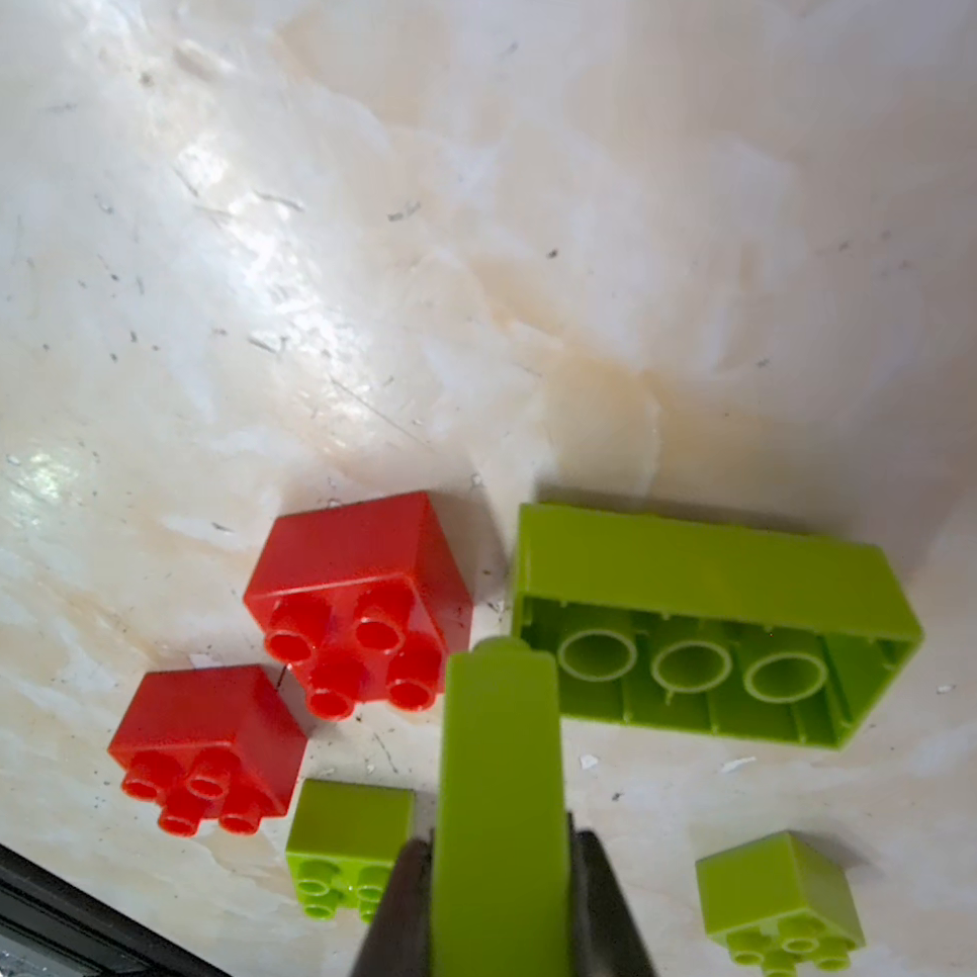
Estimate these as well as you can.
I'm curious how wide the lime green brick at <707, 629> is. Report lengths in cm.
3.6 cm
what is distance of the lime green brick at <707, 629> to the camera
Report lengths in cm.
Estimated at 11.2 cm.
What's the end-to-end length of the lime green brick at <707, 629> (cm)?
I'd put the lime green brick at <707, 629> at 6.3 cm.
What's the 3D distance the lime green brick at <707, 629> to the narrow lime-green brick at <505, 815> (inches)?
I'd say 1.9 in.
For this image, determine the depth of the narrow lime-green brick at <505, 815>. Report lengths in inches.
3.2 in or so.
